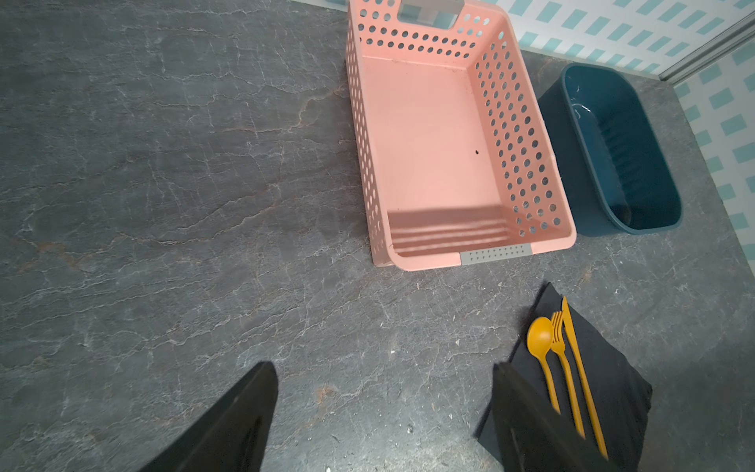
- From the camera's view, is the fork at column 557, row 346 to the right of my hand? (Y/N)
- Y
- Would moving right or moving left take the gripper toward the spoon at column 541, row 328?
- Right
